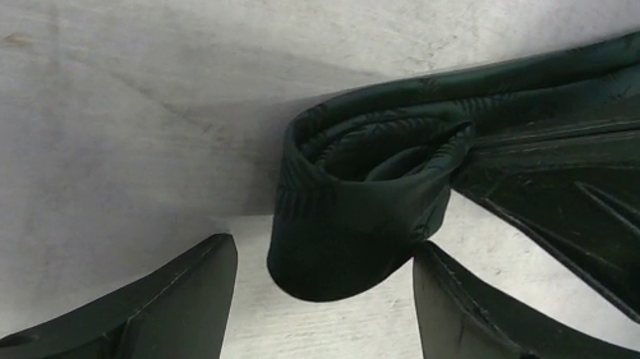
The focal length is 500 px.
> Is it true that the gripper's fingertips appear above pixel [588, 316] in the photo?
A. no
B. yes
B
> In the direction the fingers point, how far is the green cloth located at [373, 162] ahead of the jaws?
2.0 cm
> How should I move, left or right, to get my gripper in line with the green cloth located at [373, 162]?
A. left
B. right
B
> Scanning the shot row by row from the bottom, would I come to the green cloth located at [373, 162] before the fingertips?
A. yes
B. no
B
